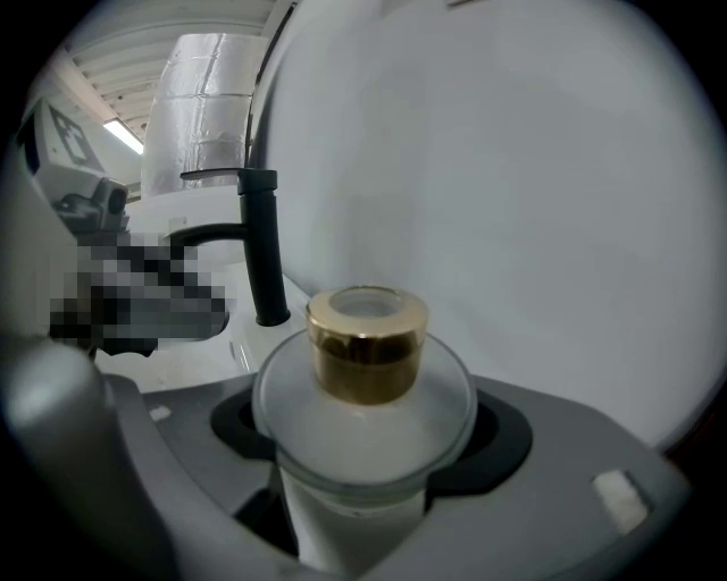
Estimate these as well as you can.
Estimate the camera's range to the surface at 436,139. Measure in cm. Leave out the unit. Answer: 9.6
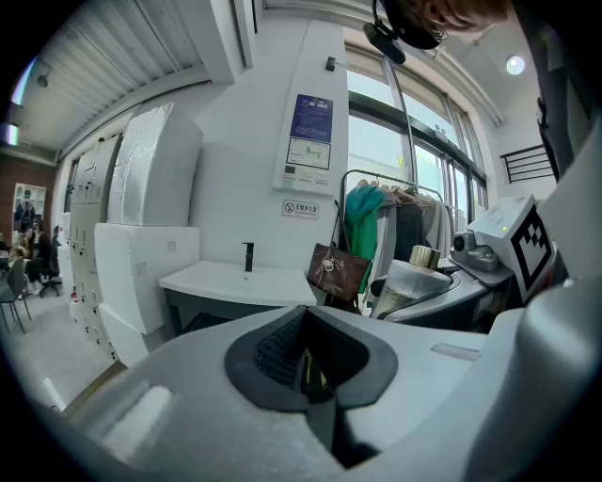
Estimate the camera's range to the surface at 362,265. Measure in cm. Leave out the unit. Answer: 78.6
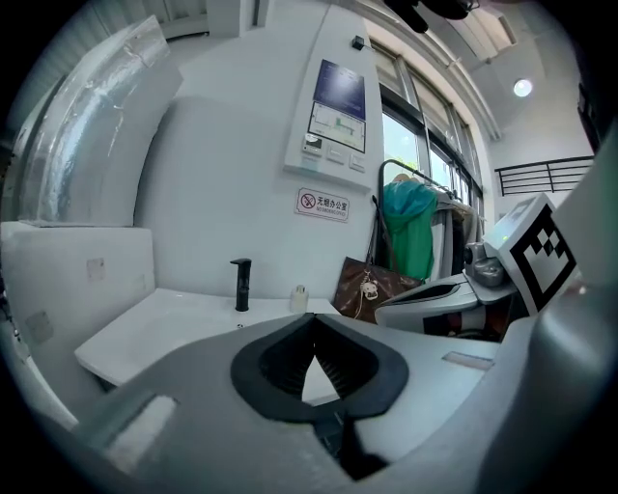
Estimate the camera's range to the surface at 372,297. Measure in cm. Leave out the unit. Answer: 55.0
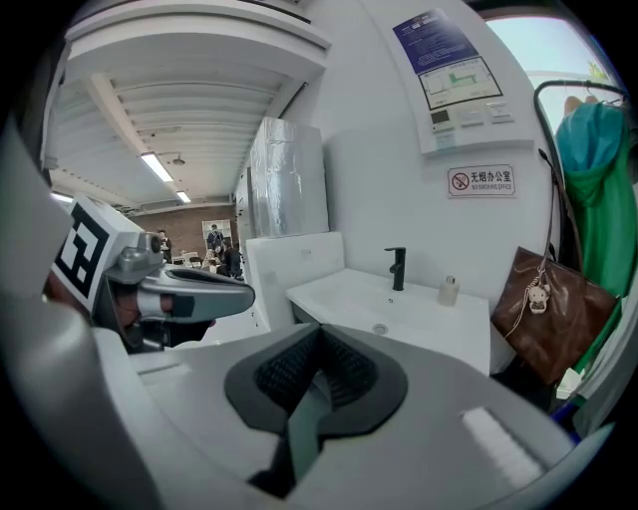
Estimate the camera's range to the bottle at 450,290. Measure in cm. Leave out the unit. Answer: 39.6
